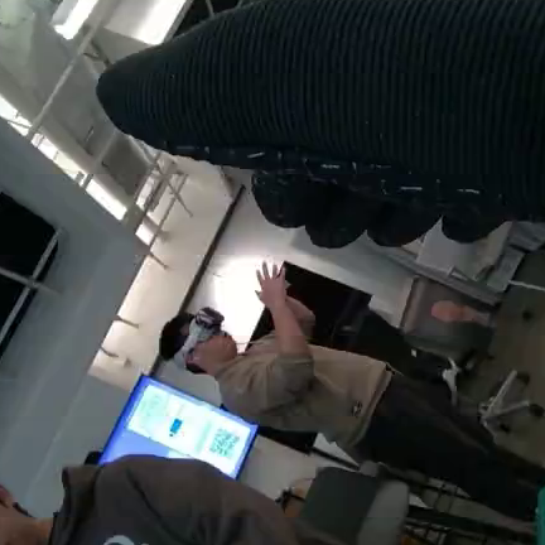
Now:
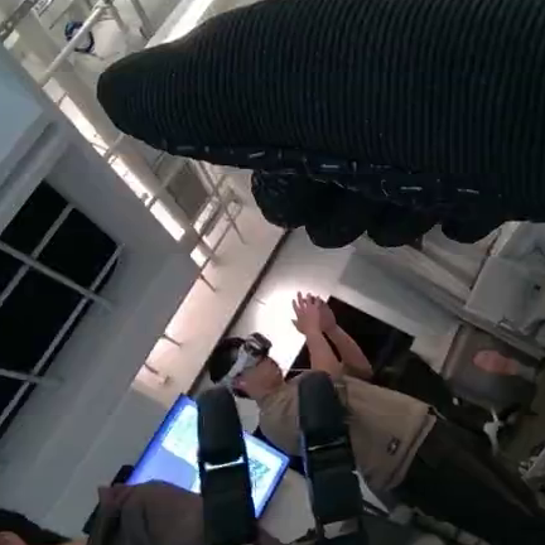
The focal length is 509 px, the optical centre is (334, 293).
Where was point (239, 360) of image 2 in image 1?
[191, 335]
